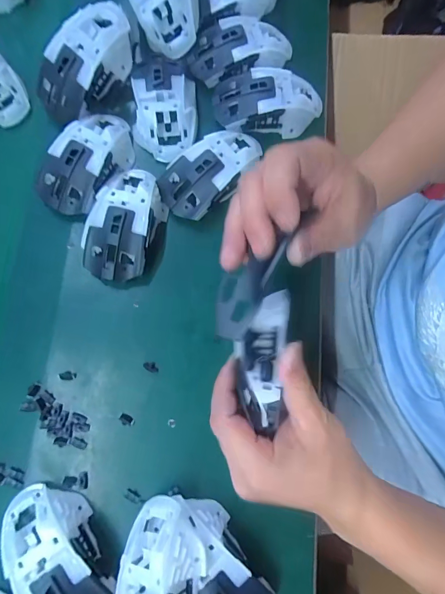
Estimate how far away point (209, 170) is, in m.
0.327
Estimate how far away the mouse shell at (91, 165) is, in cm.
34.0
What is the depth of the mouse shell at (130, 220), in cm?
32.9
